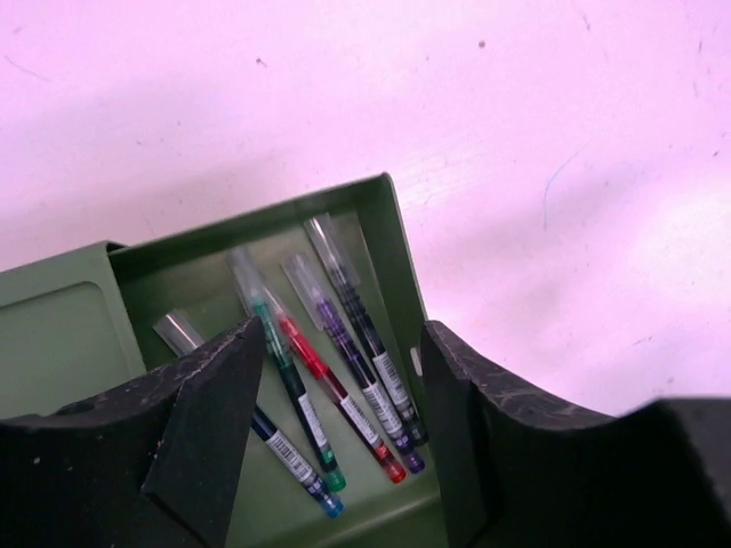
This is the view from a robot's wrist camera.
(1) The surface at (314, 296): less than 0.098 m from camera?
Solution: No.
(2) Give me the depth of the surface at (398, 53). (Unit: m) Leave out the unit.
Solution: 0.406
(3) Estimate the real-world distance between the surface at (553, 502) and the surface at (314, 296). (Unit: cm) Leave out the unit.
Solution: 19.8
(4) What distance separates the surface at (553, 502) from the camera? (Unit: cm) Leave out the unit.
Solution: 4.9
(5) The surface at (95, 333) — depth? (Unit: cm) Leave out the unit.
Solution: 16.6
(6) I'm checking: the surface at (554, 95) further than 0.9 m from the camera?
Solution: No.
